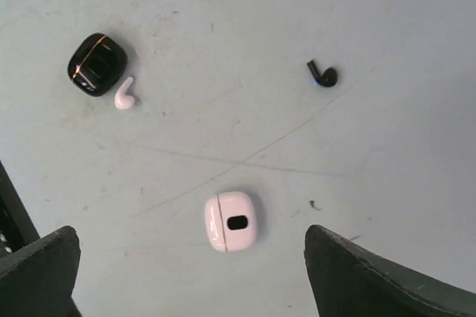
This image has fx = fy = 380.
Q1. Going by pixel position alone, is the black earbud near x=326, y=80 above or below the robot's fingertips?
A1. above

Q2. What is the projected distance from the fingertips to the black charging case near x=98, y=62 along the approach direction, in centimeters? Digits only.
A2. 22.2

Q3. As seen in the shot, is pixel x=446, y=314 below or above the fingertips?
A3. below

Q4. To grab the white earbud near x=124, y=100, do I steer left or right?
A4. left

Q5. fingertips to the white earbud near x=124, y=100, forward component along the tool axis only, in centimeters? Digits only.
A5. 20.4

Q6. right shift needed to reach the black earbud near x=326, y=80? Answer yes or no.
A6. yes

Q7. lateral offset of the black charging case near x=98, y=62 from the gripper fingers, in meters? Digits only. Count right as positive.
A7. -0.083

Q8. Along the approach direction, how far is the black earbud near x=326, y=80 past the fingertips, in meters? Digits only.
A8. 0.208

